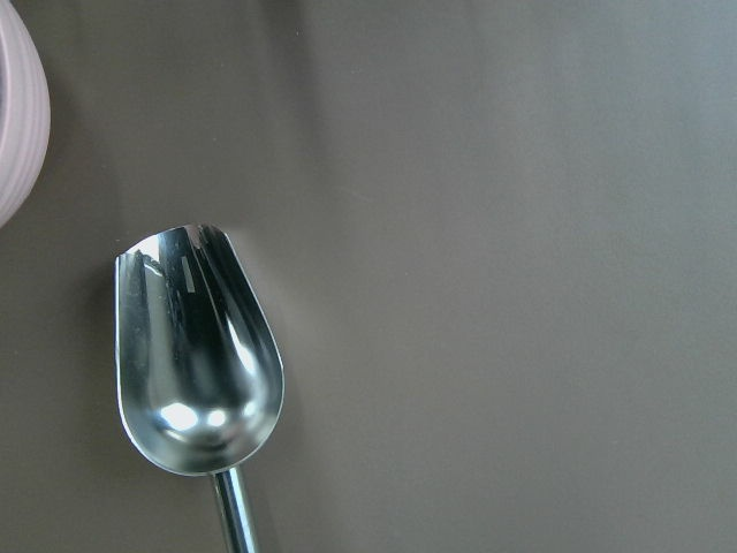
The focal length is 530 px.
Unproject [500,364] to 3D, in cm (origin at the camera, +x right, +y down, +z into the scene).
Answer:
(8.6, 5.9, 35.0)

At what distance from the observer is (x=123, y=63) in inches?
13.07

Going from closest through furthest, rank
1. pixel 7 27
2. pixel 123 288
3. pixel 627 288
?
1. pixel 7 27
2. pixel 123 288
3. pixel 627 288

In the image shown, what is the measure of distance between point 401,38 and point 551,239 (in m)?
0.16

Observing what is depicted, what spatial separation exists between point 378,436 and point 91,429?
188 mm

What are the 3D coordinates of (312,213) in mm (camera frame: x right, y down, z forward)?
(-37, -39, 341)

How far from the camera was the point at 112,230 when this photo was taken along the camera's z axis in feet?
1.11

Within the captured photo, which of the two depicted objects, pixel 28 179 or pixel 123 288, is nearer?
pixel 28 179

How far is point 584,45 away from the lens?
33.5 centimetres

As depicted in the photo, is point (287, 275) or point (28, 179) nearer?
point (28, 179)

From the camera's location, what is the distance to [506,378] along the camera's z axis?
0.35m

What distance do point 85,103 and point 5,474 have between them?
0.814 ft

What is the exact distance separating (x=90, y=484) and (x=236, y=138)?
9.70 inches

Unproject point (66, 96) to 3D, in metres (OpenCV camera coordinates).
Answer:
(-0.190, -0.112, 0.333)

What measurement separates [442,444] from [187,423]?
16.3 centimetres

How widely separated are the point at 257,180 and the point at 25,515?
27.1 centimetres

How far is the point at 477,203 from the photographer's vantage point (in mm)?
342

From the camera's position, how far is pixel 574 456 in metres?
0.35

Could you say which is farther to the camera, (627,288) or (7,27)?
(627,288)

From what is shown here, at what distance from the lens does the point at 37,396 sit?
34.6 cm

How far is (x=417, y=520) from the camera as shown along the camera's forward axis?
35.7 cm

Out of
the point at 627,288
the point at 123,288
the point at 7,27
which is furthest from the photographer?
the point at 627,288

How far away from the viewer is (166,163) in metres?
0.34
